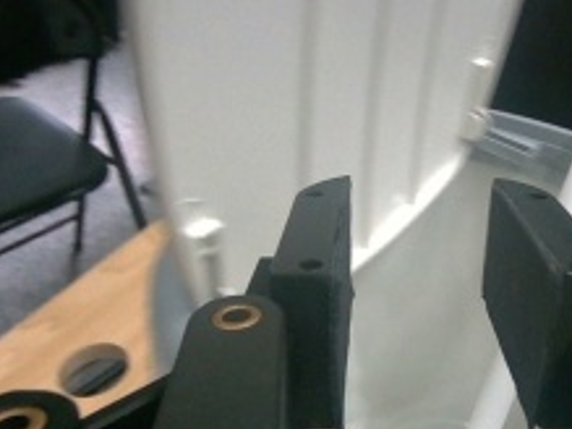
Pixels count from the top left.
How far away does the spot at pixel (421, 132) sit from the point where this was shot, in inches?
That's 8.3in.
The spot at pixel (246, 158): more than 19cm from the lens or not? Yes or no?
no
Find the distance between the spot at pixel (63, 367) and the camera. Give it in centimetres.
45.2cm.
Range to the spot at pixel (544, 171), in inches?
Estimated at 9.2in.
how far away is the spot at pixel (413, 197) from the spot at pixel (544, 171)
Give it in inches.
It's about 2.4in.
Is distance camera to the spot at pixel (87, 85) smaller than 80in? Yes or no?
yes
